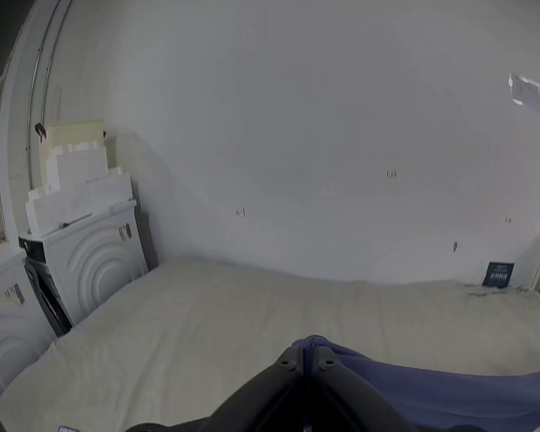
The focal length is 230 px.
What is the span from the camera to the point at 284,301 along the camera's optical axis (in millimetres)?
791

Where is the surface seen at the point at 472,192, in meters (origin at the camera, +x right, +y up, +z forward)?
(0.825, 0.133, 0.696)

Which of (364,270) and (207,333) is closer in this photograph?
(207,333)

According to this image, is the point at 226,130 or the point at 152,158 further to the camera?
the point at 152,158

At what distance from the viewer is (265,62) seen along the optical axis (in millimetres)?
852

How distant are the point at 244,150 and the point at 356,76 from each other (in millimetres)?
553

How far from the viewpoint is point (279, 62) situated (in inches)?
32.91

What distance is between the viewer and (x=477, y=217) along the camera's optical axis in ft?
2.319

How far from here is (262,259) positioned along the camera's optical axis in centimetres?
109.0

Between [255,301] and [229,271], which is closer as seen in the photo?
[255,301]

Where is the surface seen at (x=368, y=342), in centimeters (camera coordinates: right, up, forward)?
(27.6, -36.4, 54.8)

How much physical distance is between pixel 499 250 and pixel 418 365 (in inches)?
30.37

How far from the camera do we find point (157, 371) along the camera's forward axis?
47.3cm

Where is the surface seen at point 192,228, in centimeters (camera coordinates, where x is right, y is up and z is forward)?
(-41.1, -5.6, 118.2)

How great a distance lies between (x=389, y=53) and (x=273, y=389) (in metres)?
1.049

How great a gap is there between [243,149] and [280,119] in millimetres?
202

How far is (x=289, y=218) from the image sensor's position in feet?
3.261

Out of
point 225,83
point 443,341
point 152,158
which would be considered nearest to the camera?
point 443,341

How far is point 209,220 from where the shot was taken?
113.2cm

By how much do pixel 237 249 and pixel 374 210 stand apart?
0.662 m

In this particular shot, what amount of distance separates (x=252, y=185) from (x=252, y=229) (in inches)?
7.95

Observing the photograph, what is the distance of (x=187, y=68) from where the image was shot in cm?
96.6

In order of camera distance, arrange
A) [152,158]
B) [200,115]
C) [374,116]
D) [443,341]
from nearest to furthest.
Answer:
[443,341], [374,116], [200,115], [152,158]
